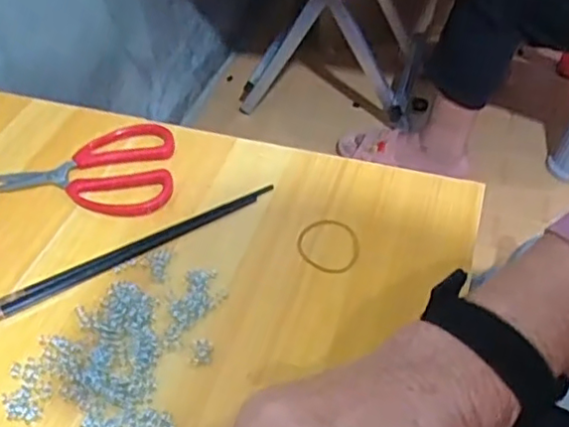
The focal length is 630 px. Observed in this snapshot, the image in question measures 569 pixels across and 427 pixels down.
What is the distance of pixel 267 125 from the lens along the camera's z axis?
1471mm

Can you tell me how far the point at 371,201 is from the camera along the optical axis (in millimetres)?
491

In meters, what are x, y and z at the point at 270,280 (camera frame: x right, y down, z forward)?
(-0.010, 0.047, 0.442)

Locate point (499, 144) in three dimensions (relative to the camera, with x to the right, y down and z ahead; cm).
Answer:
(43.6, -14.0, 129.5)

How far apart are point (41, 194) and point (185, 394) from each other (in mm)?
229

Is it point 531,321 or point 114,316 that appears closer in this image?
point 531,321

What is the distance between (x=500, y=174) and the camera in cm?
125.7

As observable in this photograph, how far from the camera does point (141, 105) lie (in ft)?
3.937

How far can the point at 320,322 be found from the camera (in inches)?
16.42

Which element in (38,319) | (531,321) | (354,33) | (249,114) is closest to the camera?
(531,321)

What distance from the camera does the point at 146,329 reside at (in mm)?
405

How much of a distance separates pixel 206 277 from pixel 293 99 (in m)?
1.144

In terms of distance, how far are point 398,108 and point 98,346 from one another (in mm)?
1072

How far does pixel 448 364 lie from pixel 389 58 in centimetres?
142.2

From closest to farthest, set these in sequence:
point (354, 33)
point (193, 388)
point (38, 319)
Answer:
point (193, 388) < point (38, 319) < point (354, 33)

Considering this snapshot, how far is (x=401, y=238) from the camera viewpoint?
0.468 metres

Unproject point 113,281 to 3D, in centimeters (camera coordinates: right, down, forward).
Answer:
(-12.0, 4.8, 43.6)

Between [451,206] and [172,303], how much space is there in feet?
0.727

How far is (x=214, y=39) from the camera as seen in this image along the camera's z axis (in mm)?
1494

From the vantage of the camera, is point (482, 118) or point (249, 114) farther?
point (249, 114)

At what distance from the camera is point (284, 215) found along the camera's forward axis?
0.483 metres

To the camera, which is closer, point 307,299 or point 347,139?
point 307,299

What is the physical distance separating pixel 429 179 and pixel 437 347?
0.246 metres
